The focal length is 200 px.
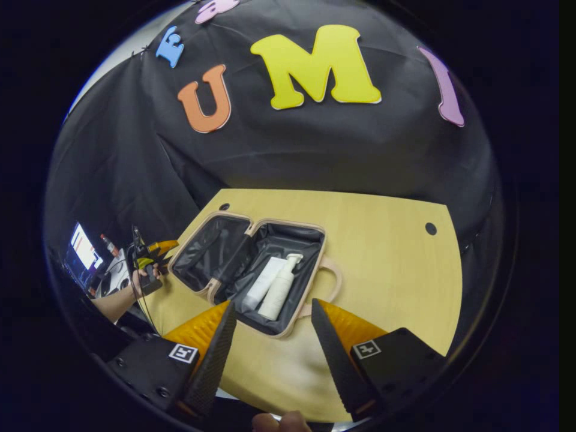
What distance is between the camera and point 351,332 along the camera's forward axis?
94 millimetres

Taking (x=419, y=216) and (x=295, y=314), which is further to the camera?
(x=419, y=216)

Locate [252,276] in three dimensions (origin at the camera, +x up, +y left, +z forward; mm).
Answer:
(-191, 97, 518)

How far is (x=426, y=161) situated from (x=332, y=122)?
0.372 m

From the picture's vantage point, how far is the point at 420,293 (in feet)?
1.279

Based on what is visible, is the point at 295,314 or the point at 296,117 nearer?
the point at 295,314

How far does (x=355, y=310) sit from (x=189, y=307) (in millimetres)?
471

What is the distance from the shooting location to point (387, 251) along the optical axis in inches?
20.48

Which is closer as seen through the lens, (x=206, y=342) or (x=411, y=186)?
(x=206, y=342)

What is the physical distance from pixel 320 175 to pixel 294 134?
8.13 inches

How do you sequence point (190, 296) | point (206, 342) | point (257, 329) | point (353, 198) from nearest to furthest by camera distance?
1. point (206, 342)
2. point (257, 329)
3. point (190, 296)
4. point (353, 198)

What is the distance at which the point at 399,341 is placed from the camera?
69mm

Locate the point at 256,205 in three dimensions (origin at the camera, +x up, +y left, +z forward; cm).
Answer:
(5.3, 13.1, 82.4)

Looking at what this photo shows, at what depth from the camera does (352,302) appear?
436 mm

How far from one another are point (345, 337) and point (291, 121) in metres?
0.689

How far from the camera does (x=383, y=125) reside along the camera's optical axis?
21.00 inches

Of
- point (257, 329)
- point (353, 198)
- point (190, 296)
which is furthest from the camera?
point (353, 198)

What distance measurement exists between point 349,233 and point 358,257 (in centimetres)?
9.9

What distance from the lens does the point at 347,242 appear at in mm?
582

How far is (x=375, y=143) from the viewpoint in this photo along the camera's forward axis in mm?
589

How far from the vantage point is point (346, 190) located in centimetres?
76.8

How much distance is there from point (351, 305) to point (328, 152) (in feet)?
1.847

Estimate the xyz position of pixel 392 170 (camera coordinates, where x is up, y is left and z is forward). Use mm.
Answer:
(196, -386, 637)
